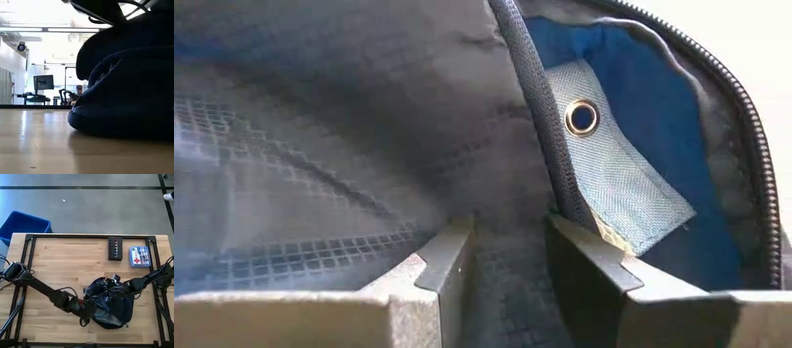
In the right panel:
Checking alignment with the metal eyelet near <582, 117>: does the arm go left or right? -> Right
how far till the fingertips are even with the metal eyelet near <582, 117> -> Approximately 1.4 inches
